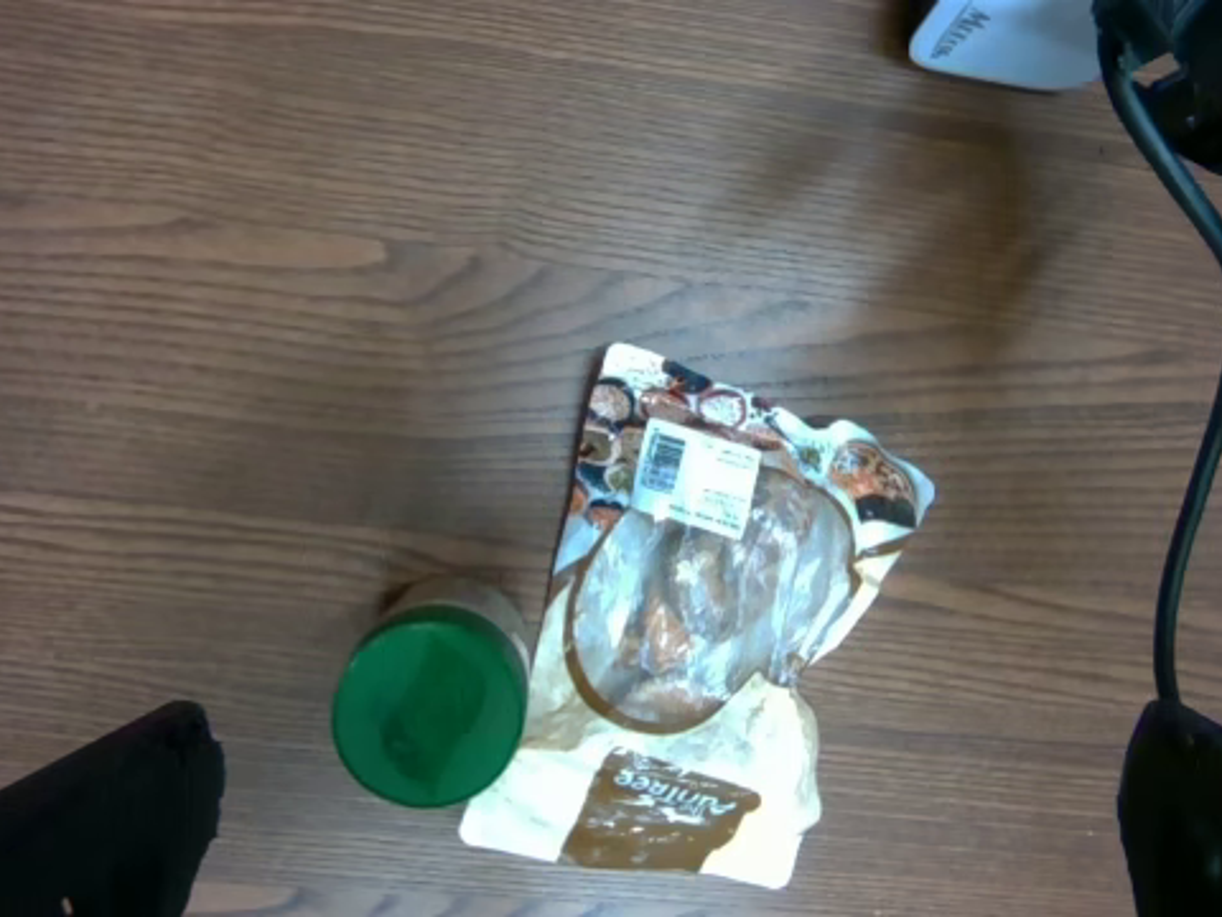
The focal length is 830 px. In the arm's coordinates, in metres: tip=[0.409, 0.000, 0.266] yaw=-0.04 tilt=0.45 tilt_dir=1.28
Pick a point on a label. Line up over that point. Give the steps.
Label: pixel (701, 469)
Where the gripper would land: (552, 524)
Offset right in the image ≈ 0.059 m
Offset up in the image ≈ 0.025 m
Image right, in the arm's axes = (cos(yaw), sin(yaw)) = (cos(-0.04), sin(-0.04)) = (0.999, -0.040)
Image up, in the arm's axes = (-sin(yaw), cos(yaw)) = (0.040, 0.999)
Move = offset right × image right + offset up × image up = 0.059 × (0.999, -0.040) + 0.025 × (0.040, 0.999) = (0.060, 0.023) m
Target = tip + move = (0.409, 0.000) + (0.060, 0.023) = (0.469, 0.023) m
Distance to move = √(0.060² + 0.023²) = 0.064 m
Lined up before moving (within 0.02 m)? 0.064 ≥ 0.02, so no
